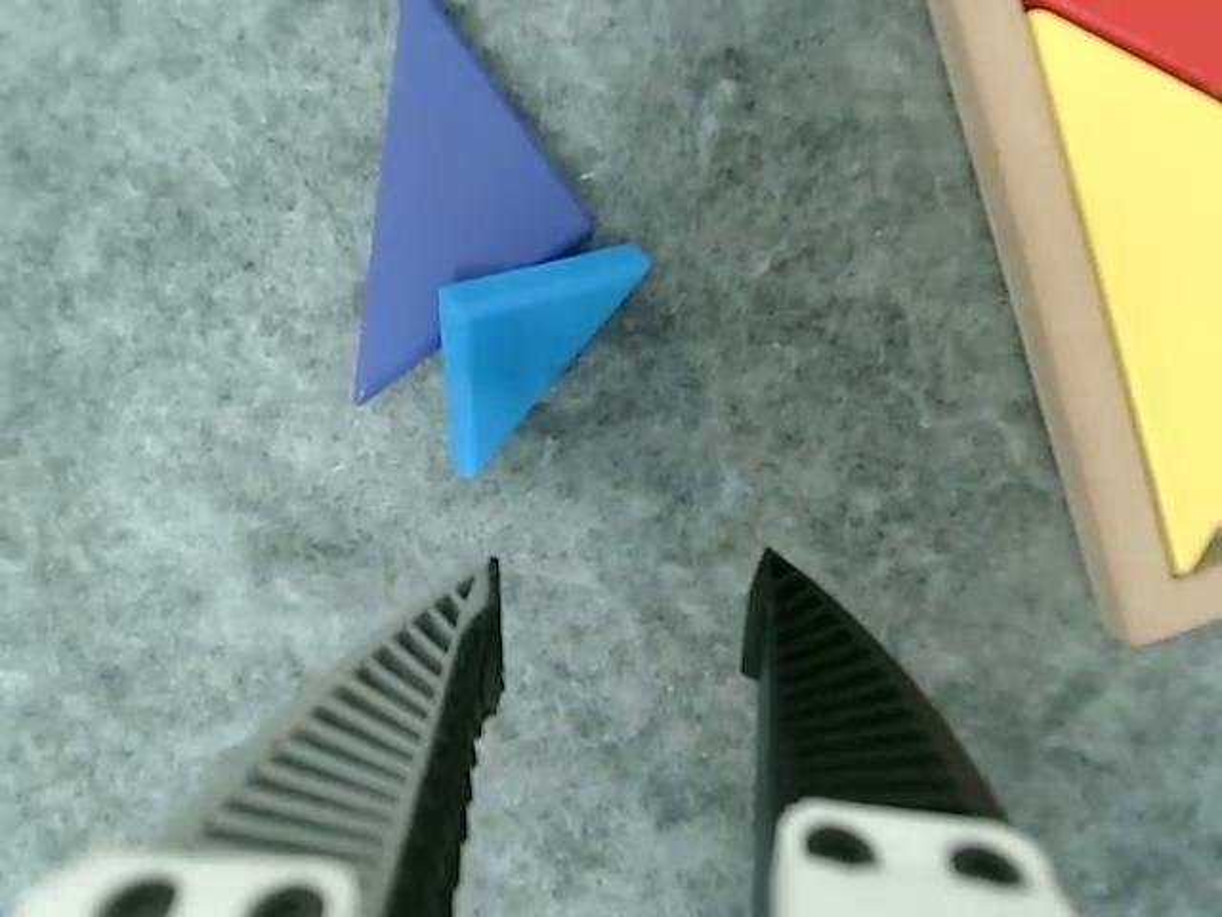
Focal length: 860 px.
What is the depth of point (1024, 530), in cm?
15.7
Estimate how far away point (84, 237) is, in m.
0.148
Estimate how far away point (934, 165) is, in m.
0.147
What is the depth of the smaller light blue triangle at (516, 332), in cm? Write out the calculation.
Real span ≈ 2.3 cm
Endpoints: (458, 283), (562, 371)
Span in pixels = √((562 − 458)² + (371 − 283)²) = 136 px
Depth = focal length × real span ÷ span in pixels = 860 × 2.3 ÷ 136 = 14.5 cm
